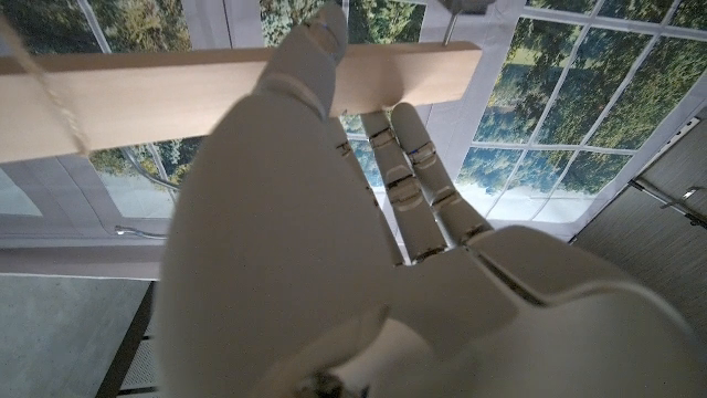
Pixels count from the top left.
the camera and the stick located at (x=166, y=105) less than 200 millimeters apart? Return a boolean.
Answer: true
the camera and the point at (x=411, y=161) less than 270 millimeters apart? Return a boolean.
Answer: true
the camera and the point at (x=118, y=21) less than 200 millimeters apart? Return a boolean.
Answer: false
the camera and the point at (x=129, y=49) less than 200 millimeters apart? Return a boolean.
Answer: false
the camera and the point at (x=556, y=208) less than 1000 millimeters apart? Return a boolean.
Answer: true
the camera and the point at (x=313, y=103) less than 100 millimeters apart? Return a boolean.
Answer: true
